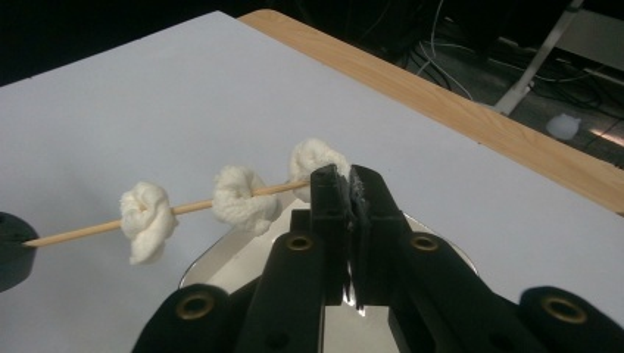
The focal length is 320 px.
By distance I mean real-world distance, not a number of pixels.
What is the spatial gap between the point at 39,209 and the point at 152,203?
207mm

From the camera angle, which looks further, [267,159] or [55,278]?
[267,159]

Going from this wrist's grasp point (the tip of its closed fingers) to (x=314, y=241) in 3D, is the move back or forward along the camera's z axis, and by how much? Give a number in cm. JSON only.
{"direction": "back", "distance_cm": 4.2}

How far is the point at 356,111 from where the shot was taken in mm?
338

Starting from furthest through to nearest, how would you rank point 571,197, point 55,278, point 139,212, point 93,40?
point 93,40 → point 571,197 → point 55,278 → point 139,212

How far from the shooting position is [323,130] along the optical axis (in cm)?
31.5

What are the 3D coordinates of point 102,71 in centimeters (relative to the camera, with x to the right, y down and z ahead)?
(-23.3, -11.7, 35.4)

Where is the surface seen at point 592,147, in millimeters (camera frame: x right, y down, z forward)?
(1162, -118, 1313)

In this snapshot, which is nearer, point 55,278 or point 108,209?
point 55,278

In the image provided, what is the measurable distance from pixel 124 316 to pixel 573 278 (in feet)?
1.001

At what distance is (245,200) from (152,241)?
0.098 ft

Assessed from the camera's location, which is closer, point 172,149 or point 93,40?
point 172,149

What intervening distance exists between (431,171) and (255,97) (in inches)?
7.62

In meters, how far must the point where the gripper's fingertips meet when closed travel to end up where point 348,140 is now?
0.201

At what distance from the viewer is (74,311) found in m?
0.194

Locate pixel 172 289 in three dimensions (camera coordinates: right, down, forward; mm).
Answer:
(-90, 73, 206)

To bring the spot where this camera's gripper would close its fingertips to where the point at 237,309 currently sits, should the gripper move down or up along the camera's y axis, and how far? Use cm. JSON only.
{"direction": "down", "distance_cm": 1.8}

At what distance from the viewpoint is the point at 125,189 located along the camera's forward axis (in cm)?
25.4

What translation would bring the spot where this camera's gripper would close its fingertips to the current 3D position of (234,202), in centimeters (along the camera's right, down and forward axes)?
(-3.2, 0.1, -1.5)

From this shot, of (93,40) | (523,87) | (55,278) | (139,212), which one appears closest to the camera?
(139,212)

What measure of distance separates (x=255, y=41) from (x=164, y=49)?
0.370ft

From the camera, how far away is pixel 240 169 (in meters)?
0.103

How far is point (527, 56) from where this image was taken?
1.662 meters

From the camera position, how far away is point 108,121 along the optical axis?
0.303 m

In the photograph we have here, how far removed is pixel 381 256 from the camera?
7.7cm

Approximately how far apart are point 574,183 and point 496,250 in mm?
155

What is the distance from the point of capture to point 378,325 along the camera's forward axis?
197 mm
